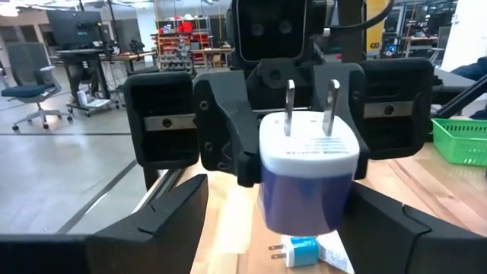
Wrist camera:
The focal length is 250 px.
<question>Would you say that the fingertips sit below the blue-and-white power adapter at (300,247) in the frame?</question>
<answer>No.</answer>
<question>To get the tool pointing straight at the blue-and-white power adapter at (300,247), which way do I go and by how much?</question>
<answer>Depth aside, aligning with the blue-and-white power adapter at (300,247) needs a move of 48 mm right and 144 mm down.</answer>
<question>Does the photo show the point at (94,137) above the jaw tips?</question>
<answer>Yes.</answer>
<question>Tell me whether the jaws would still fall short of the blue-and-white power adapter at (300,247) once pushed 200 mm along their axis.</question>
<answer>no</answer>
